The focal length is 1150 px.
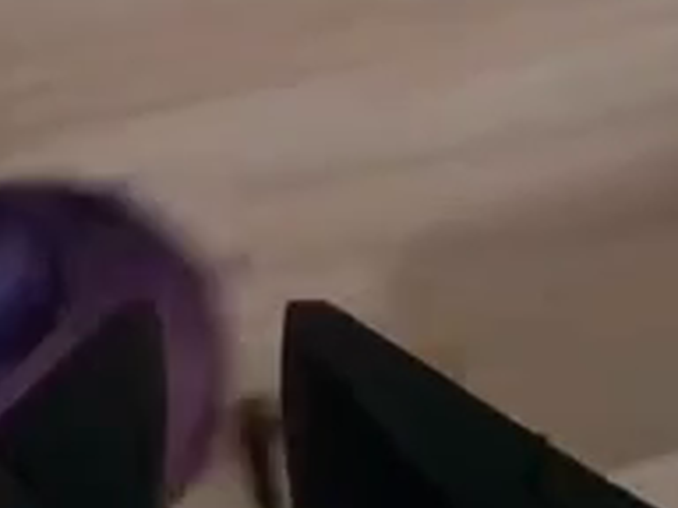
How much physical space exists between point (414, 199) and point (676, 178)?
0.120 meters

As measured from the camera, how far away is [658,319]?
0.516m

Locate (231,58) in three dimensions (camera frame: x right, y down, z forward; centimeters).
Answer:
(-4.1, -7.4, 42.9)

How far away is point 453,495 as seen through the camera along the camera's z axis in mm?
71

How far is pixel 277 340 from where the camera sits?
450 millimetres

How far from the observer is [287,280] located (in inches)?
17.67

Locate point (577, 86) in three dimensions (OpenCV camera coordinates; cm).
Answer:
(9.5, -6.9, 48.8)

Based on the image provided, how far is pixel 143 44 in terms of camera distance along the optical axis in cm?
41.5

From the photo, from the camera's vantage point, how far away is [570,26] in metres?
0.483

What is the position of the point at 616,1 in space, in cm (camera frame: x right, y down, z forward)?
(11.1, -10.5, 49.0)

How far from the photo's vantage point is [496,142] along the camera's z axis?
477mm

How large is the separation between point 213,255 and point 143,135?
54mm

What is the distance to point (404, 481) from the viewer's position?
7.7 cm

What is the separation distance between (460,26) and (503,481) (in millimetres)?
406

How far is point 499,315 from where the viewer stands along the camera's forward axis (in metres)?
0.487

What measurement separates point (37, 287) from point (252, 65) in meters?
0.197
